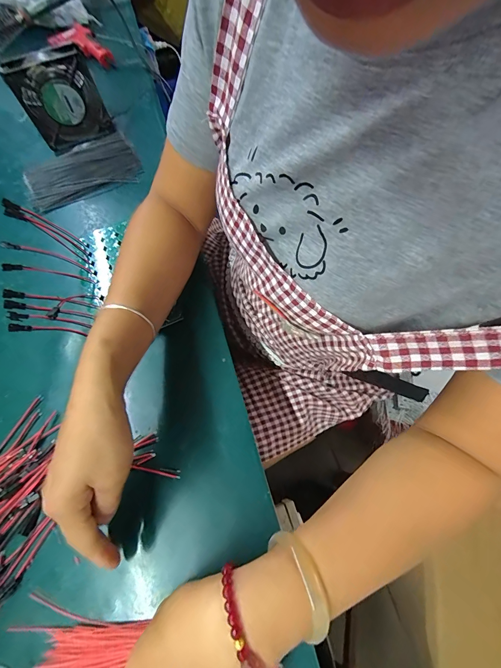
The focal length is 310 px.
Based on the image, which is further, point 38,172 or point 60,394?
point 38,172

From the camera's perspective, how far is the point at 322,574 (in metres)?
0.199

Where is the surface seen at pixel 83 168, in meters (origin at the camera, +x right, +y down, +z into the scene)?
(-0.283, -0.279, 0.524)

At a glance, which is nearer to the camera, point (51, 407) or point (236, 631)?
point (236, 631)

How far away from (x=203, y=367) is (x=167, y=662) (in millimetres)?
238

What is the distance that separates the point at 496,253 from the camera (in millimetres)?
168

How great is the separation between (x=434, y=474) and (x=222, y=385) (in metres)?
0.215

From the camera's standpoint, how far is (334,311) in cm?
23.5

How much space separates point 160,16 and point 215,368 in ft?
4.736

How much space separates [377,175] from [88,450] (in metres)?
0.258

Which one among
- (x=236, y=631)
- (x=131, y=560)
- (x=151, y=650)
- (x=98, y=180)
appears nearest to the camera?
(x=236, y=631)

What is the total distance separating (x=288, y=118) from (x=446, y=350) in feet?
0.591

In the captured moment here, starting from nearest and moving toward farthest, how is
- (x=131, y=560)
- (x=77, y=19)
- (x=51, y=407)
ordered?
(x=131, y=560) < (x=51, y=407) < (x=77, y=19)

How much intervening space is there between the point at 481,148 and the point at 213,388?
0.298 metres

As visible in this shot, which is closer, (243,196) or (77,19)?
(243,196)

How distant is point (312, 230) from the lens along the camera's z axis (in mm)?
217

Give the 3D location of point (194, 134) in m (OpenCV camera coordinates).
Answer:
(-0.051, -0.180, 0.281)

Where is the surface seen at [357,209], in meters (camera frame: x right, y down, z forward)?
(0.065, -0.077, 0.190)

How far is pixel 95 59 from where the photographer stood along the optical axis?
647 mm

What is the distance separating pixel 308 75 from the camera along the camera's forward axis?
0.171m

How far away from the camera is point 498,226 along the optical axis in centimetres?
15.4

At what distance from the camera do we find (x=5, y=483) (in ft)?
1.017

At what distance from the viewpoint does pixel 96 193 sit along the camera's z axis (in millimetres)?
511
